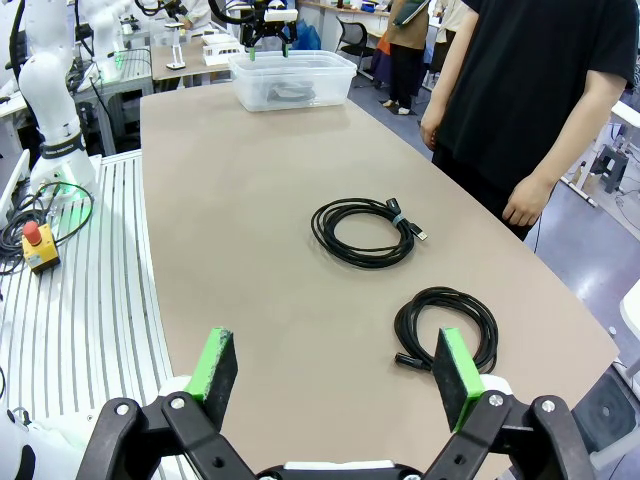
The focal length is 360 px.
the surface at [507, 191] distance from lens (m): 0.830
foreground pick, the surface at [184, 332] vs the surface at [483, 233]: surface at [184, 332]
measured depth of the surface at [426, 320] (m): 0.454
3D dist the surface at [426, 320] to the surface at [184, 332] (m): 0.306
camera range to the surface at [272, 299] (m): 0.459
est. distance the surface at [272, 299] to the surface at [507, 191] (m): 0.686
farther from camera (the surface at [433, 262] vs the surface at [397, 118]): surface at [397, 118]
